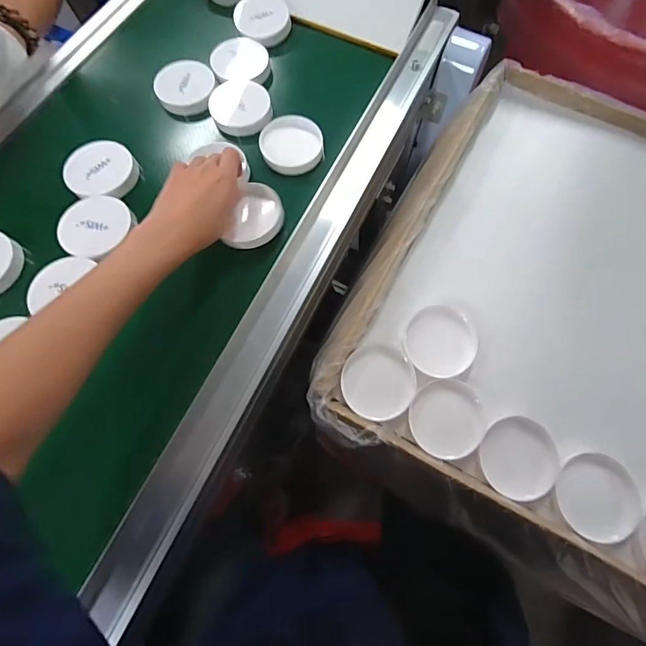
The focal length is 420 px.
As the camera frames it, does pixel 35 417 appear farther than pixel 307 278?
No

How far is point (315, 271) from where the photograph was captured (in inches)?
18.86

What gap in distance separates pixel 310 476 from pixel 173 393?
0.670 meters

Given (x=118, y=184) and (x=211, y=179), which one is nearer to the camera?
(x=211, y=179)

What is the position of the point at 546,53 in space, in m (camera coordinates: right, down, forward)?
(0.487, -0.587, 0.808)

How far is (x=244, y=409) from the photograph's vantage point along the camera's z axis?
0.452 m

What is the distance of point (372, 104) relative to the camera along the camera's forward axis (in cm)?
51.5

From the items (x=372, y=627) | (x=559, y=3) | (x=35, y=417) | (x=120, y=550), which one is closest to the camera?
(x=35, y=417)

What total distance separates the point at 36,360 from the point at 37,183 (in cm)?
43.3

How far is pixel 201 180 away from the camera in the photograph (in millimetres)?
441

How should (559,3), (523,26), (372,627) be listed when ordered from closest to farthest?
(372,627) < (559,3) < (523,26)

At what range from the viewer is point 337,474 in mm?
1051

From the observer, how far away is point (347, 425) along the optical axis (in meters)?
0.429

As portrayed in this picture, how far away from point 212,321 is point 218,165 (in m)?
0.170

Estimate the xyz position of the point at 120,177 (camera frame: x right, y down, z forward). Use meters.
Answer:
(-0.240, -0.177, 0.521)

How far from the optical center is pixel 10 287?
51.8 centimetres

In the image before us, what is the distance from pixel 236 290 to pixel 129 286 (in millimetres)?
132

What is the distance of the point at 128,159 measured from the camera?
1.712ft

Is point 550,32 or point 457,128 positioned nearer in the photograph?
point 457,128

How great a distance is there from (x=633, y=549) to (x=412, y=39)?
0.661 m

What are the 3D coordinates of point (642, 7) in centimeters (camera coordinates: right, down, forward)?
(86.8, -85.7, 96.7)

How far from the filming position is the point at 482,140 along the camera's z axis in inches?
18.86

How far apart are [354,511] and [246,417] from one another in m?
0.709
